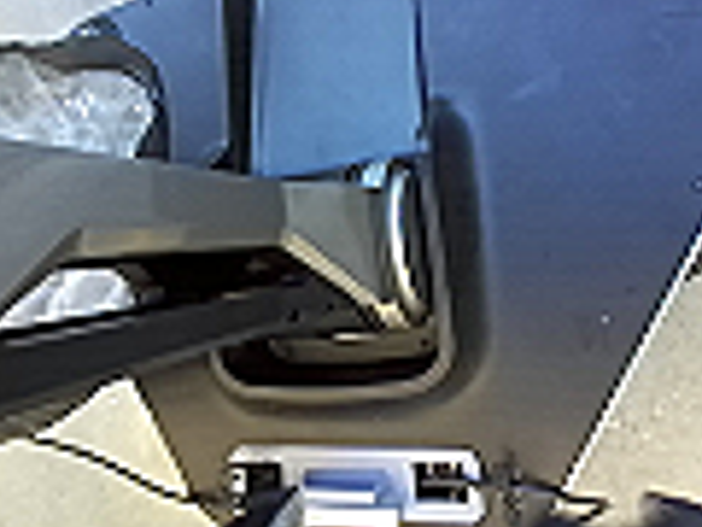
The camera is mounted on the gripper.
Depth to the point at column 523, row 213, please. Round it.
37 centimeters.

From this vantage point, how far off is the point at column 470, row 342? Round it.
37 centimeters.

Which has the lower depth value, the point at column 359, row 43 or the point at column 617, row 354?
The point at column 617, row 354.

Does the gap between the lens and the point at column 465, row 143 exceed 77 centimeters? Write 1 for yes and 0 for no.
0

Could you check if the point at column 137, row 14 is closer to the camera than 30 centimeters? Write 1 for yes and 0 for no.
0

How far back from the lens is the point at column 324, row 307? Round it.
33 centimeters.

